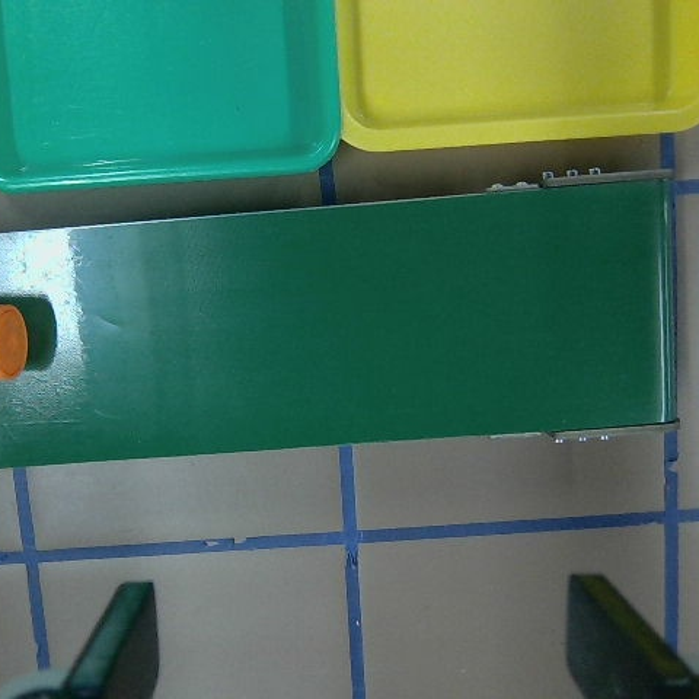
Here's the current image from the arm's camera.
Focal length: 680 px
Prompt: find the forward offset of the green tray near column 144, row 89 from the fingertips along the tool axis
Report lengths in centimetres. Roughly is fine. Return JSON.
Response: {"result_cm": 33}

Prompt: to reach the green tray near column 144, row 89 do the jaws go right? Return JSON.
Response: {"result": false}

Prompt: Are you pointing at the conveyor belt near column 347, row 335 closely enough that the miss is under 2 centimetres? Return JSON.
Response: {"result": false}

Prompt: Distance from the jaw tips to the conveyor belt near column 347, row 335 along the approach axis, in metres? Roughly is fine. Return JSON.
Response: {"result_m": 0.27}

